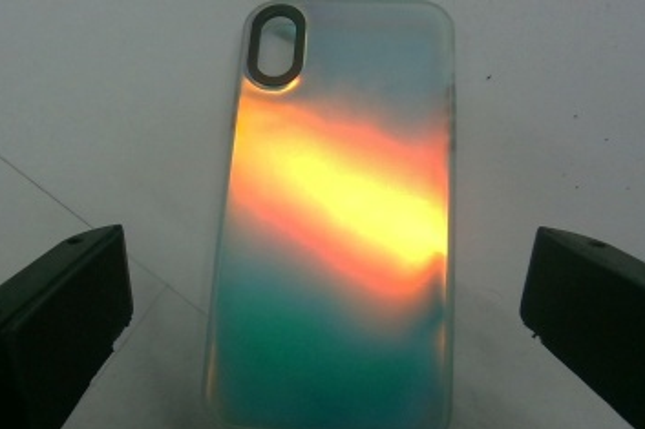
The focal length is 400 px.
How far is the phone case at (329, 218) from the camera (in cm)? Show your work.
Physical span ~ 7.7 cm
Opposite edges: (222, 218), (449, 219)
Span in pixels = sqrt((449 - 222)**2 + (219 - 218)**2) = 227 px
Distance = focal length * physical span / span in pixels = 400 * 7.7 / 227 = 13.6 cm
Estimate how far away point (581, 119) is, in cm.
13.7
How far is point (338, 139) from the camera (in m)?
0.140
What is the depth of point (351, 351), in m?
0.126
